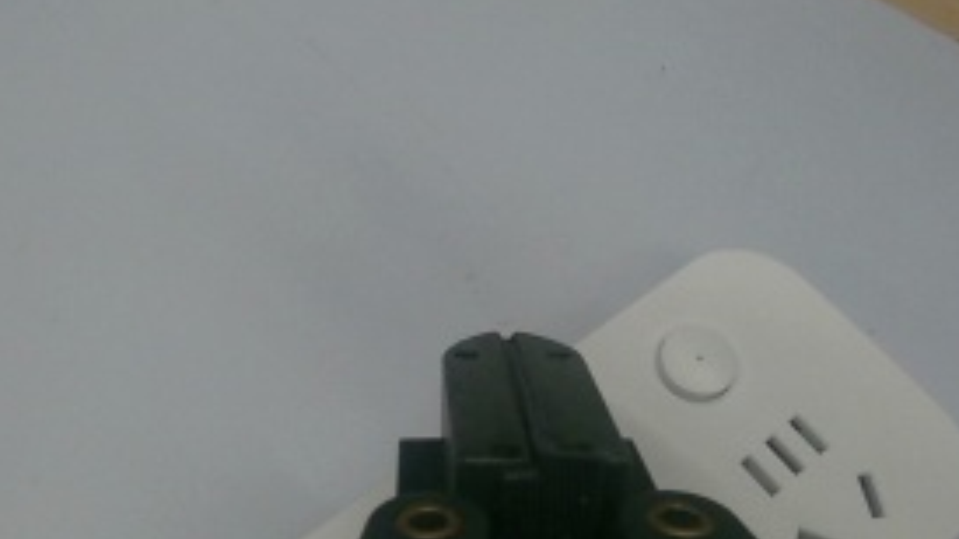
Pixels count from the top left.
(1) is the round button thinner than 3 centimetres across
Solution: yes
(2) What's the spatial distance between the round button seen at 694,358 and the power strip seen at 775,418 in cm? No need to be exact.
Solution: roughly 2 centimetres
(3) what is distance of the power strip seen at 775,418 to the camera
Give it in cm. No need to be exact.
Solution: roughly 14 centimetres
